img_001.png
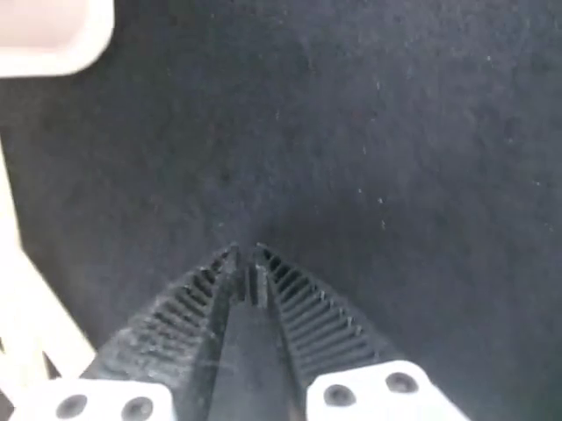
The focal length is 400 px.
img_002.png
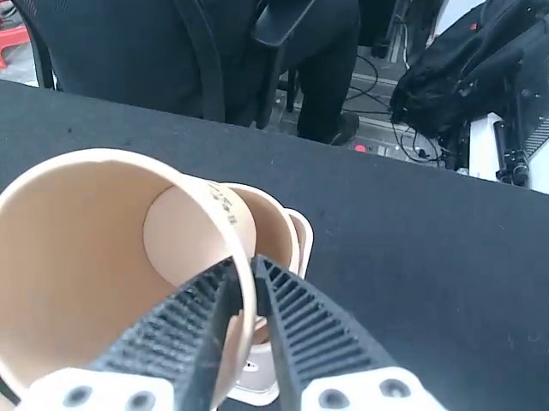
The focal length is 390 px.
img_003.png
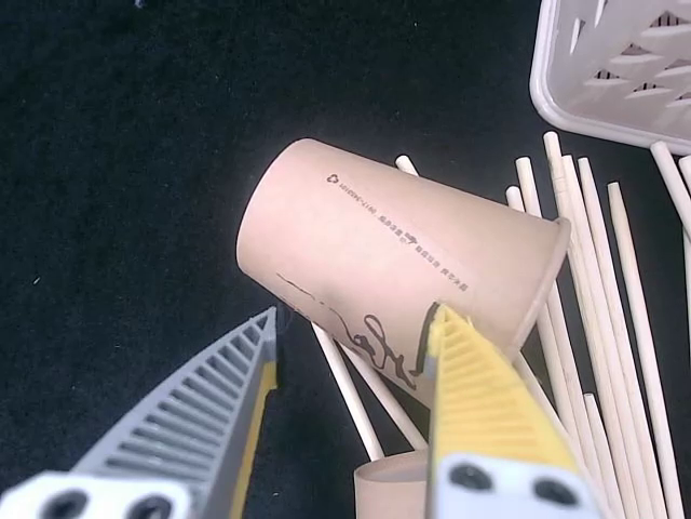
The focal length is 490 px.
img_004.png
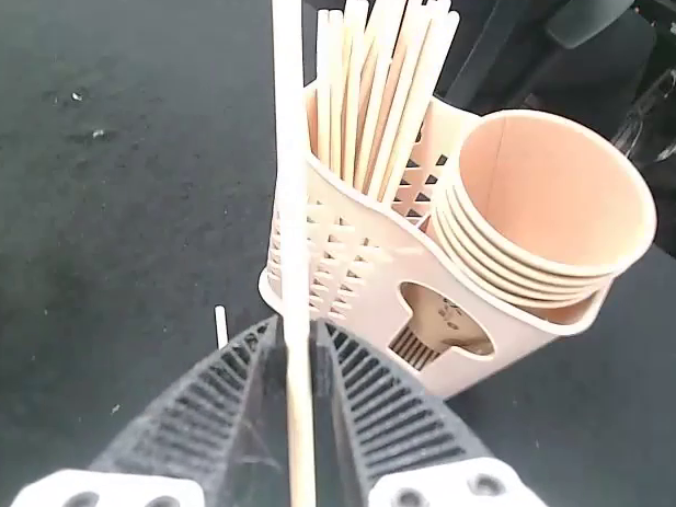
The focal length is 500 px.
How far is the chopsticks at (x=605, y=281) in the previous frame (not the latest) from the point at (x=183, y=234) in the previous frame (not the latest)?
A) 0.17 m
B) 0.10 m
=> A
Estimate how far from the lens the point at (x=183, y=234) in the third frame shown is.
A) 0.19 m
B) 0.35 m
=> A
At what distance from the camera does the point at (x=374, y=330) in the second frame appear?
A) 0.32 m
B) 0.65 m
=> A
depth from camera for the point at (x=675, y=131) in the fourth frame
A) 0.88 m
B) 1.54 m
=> B
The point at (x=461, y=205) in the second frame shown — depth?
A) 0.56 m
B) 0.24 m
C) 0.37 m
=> C
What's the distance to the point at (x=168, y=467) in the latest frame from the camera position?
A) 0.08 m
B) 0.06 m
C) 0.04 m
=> A
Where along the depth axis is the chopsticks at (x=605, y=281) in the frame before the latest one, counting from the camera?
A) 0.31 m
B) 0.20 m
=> B
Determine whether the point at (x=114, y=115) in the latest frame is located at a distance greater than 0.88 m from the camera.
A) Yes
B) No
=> B
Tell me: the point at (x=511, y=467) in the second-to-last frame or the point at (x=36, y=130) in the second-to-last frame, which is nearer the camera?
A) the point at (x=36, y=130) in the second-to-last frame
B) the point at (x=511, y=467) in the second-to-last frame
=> B
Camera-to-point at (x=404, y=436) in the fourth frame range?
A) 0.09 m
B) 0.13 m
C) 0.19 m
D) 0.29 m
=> A
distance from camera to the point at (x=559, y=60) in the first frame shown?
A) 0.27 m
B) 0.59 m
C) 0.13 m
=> C
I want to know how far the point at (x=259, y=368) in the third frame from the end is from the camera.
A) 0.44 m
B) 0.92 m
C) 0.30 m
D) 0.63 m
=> C
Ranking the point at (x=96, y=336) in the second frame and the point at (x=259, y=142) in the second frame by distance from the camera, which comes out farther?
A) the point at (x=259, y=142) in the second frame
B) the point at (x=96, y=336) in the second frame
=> A
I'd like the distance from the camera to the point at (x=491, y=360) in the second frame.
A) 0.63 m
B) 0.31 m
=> B
